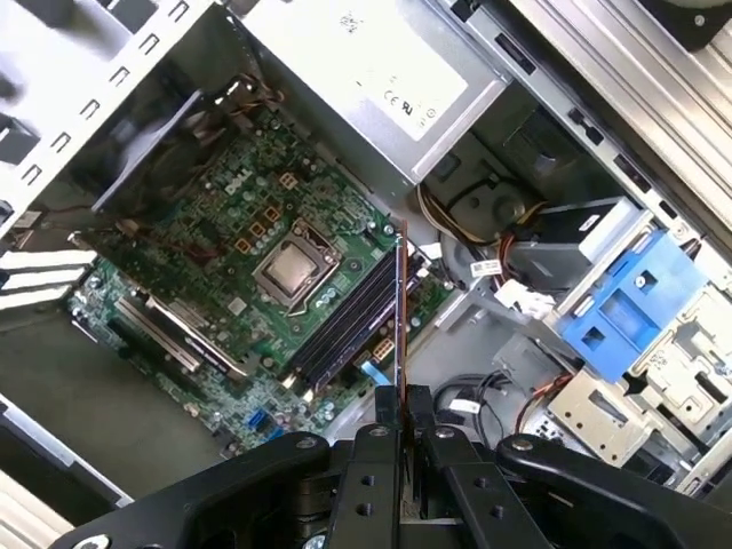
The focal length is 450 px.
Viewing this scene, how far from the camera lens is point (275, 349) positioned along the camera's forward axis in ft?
1.304

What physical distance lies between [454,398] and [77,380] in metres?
0.313

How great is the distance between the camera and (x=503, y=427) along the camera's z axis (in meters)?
0.427

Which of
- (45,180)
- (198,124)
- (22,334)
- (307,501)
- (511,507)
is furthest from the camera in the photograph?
(22,334)

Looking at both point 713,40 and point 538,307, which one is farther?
point 713,40

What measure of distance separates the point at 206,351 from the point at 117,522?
0.829ft

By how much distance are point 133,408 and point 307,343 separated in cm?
14.5

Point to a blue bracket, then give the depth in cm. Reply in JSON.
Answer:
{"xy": [623, 309], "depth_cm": 25.6}

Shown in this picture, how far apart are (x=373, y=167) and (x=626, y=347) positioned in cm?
18.7

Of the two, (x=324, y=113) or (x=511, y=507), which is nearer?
(x=511, y=507)

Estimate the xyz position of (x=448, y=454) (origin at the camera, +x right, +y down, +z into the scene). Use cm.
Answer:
(2.0, 4.2, 10.8)

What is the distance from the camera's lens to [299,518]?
0.107 meters

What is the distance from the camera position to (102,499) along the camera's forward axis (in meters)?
0.244

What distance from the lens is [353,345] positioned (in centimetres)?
38.1

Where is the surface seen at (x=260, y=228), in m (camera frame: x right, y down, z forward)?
(-0.090, -0.043, 0.382)

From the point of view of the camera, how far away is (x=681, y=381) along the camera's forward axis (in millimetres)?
265

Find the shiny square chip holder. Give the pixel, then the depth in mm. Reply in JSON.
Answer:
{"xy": [292, 268], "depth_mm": 388}

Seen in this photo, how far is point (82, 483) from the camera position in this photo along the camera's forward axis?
0.243 metres

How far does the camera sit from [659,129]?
407 mm
